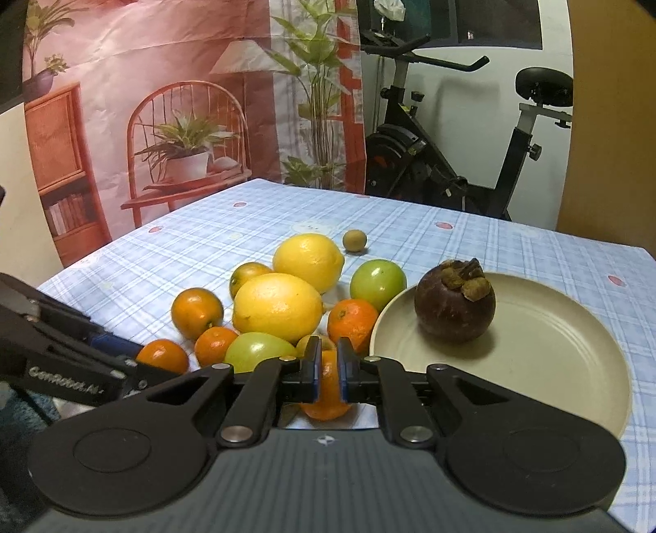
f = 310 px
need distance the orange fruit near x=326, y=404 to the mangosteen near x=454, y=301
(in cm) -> Just about 10.5 centimetres.
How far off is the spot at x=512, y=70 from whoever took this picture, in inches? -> Somewhere near 33.4 inches.
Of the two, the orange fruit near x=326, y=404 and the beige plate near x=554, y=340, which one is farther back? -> The beige plate.
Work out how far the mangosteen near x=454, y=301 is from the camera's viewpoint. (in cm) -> About 18.6 centimetres.
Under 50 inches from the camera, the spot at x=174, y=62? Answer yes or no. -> Yes.
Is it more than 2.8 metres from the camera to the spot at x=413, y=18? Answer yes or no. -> No.
